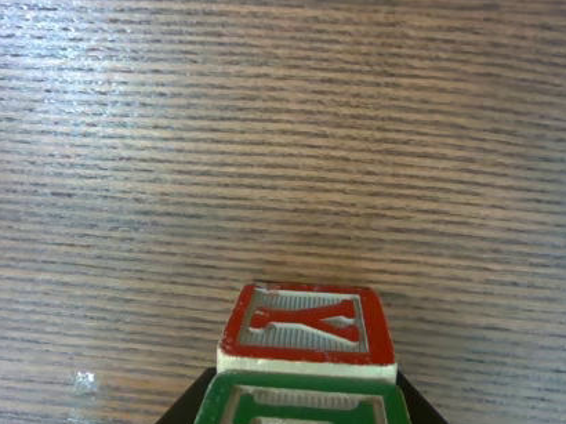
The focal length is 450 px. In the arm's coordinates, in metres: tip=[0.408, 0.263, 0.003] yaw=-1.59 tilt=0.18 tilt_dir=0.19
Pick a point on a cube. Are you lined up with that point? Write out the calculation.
Cube: pixel (304, 329)
Where the gripper would land: (303, 355)
Offset right in the picture: about 0.001 m
Offset up in the picture: about 0.019 m
Picture right, in the arm's axes = (cos(yaw), sin(yaw)) = (cos(-1.59), sin(-1.59)) = (-0.019, -1.000)
Picture up, in the arm's axes = (-sin(yaw), cos(yaw)) = (1.000, -0.019)
Move = offset right * picture right + offset up * picture up = 0.001 * (-0.019, -1.000) + 0.019 * (1.000, -0.019) = (0.019, -0.001) m
Goal = tip + move = (0.408, 0.263) + (0.019, -0.001) = (0.427, 0.262) m
Length of the move = sqrt(0.019^2 + (-0.001)^2) = 0.019 m
Lined up (within 0.02 m)? 0.019 < 0.02, so yes
